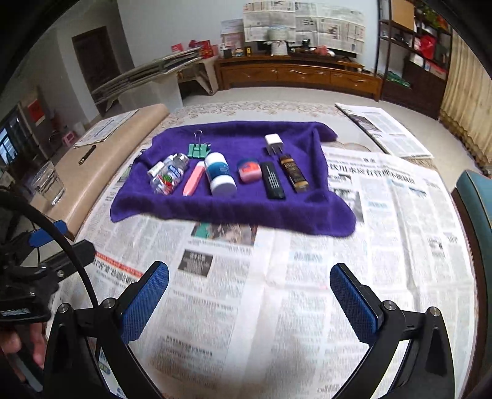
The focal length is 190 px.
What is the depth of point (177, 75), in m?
1.644
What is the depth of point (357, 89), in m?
1.478
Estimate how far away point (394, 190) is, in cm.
25.3
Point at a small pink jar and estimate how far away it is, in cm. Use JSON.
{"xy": [248, 169], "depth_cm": 28.2}
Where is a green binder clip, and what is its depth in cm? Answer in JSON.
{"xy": [198, 149], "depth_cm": 34.1}
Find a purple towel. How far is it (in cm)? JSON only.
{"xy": [233, 209], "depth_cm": 23.3}
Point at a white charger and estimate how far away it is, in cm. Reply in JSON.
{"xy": [273, 143], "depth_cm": 30.9}
